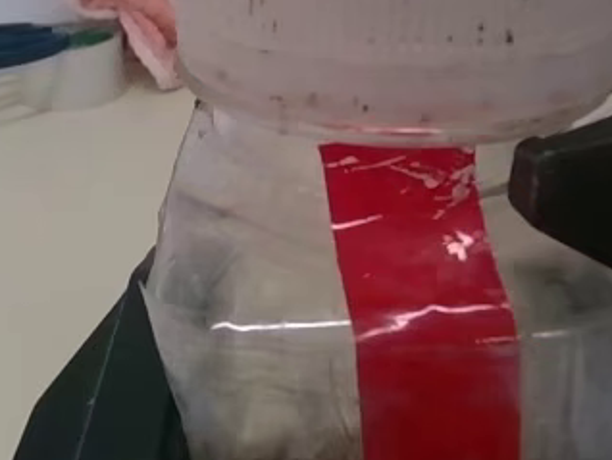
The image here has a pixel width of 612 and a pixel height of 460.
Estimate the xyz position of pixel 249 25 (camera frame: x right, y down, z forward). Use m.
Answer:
(-0.004, -0.016, 0.059)

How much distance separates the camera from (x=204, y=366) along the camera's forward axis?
0.062m

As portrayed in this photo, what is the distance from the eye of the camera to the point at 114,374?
2.72 inches

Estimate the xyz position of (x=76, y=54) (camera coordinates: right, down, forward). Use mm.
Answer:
(-175, -134, 571)

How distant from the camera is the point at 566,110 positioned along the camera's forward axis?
6.2 cm

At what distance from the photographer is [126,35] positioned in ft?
1.998

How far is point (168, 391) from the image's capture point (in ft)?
0.218

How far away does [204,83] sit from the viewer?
6.4 cm

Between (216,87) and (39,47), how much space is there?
54.3 centimetres

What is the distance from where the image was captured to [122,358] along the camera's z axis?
0.232 ft

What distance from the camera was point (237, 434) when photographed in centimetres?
6.2

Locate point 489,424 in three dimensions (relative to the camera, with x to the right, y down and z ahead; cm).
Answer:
(1.4, 1.5, 5.9)

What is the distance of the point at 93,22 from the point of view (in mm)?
606

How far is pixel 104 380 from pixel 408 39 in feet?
0.130

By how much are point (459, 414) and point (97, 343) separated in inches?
1.39

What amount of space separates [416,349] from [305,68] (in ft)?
0.075

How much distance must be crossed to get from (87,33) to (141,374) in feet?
1.873
